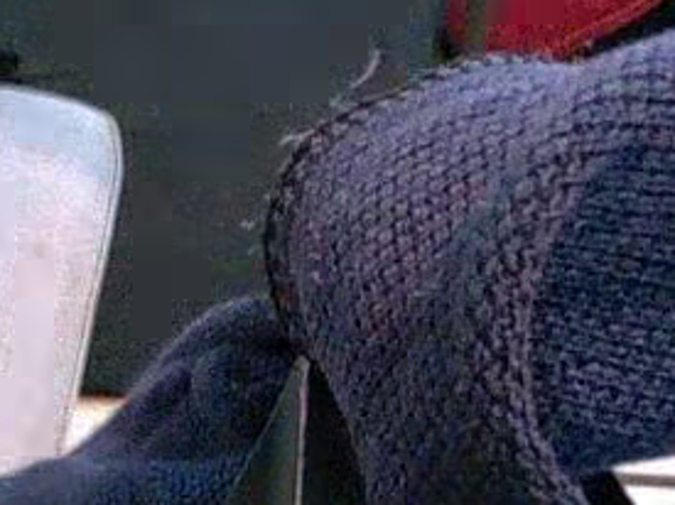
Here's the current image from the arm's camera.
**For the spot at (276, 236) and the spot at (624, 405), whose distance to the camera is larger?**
The spot at (276, 236).

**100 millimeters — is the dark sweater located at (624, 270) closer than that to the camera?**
Yes.

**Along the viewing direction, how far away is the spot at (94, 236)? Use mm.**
775 millimeters.

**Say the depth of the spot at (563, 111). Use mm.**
65 millimeters.

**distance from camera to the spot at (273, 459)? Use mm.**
77 millimeters.

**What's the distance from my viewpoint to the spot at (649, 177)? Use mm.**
62 millimeters.

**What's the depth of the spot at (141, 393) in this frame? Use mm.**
127 millimeters.

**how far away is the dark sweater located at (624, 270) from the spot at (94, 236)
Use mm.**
740 millimeters.

